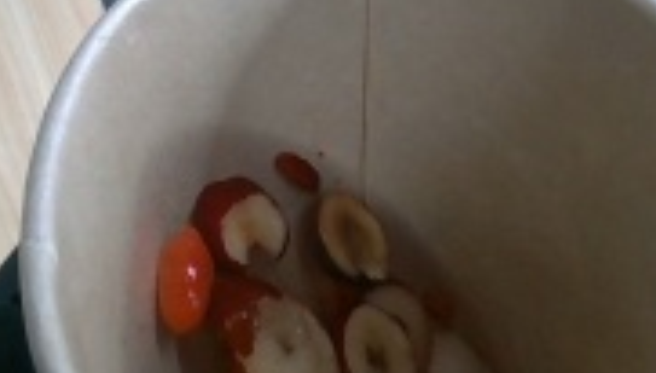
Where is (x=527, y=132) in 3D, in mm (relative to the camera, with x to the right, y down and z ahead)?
(28, -8, 112)

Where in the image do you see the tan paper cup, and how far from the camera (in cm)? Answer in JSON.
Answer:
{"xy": [433, 262], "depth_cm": 14.0}

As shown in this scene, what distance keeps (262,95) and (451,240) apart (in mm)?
44

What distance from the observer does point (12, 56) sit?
0.445m

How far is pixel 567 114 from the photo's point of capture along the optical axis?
10.3 centimetres

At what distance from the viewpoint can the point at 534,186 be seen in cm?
11.6

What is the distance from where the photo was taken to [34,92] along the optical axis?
44.8cm

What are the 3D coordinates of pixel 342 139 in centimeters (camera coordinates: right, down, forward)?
(0.2, -0.8, 12.7)

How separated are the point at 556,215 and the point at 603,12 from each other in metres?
0.032

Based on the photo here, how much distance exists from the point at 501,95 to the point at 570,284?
29 millimetres

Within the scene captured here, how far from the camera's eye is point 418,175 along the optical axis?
13.1cm

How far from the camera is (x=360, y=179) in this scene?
13.4 cm

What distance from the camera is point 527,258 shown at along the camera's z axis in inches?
4.84

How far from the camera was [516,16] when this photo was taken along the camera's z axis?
0.100 meters

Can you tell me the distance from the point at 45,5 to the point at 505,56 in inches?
17.12
